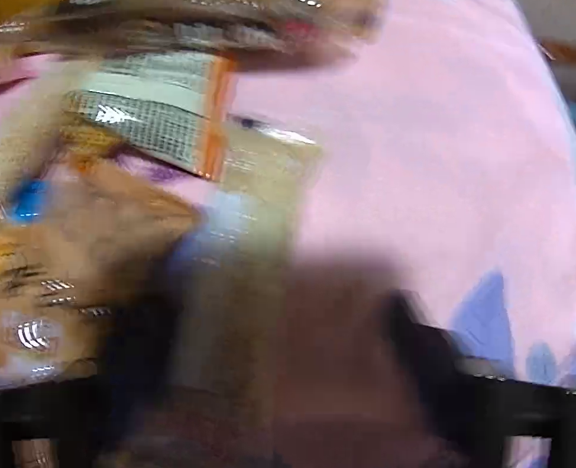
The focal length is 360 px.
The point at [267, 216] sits 0.134 metres from the camera.
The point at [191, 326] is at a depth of 0.119 metres.
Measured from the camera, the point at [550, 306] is 0.121 metres away.
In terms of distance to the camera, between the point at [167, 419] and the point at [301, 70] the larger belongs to the point at [301, 70].
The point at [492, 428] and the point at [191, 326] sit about 0.097 metres from each other.
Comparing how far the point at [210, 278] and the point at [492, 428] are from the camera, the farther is the point at [210, 278].
